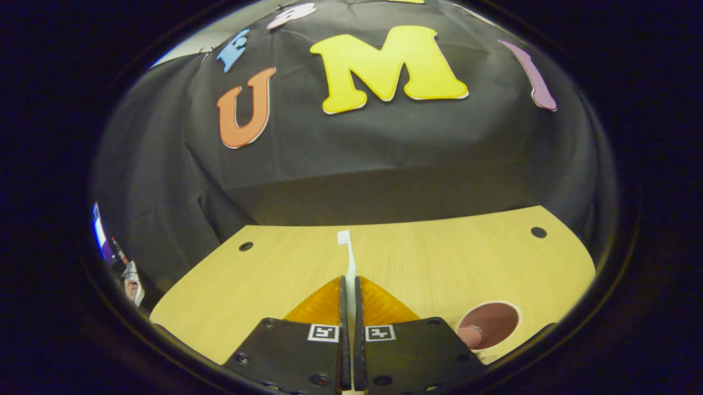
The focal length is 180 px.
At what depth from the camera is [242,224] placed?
2.190 ft

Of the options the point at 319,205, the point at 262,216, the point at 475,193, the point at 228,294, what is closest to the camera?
the point at 228,294

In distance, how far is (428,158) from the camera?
0.373m

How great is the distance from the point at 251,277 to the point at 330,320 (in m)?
0.384

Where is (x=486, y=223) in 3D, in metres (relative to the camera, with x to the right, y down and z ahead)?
(0.381, 0.067, 0.394)

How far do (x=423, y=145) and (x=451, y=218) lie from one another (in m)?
0.259

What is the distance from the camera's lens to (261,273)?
363mm

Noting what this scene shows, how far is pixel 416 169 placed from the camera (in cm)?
39.4

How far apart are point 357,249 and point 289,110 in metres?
0.472

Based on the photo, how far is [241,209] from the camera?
62.4 cm

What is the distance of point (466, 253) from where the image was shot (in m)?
0.317

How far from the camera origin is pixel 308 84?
0.373m

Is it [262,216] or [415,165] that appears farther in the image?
[262,216]

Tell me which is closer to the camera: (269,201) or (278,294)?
(278,294)

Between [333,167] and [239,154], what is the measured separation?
1.214 feet

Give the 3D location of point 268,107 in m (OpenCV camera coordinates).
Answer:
(-0.264, -0.333, 0.425)

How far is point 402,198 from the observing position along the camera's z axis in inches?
17.76
